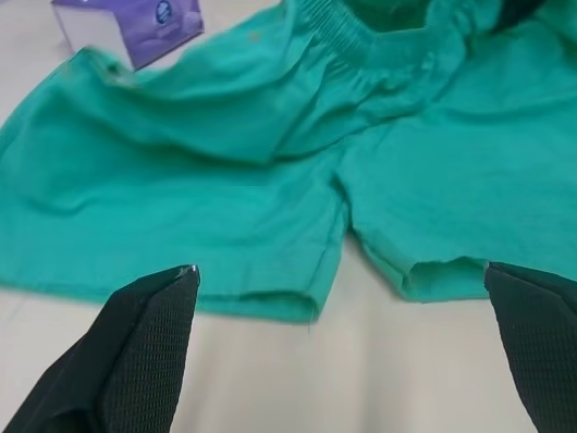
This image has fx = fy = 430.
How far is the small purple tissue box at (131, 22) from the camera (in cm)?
47.1
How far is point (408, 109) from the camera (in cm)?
32.4
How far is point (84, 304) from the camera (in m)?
0.223
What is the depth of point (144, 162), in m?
0.283
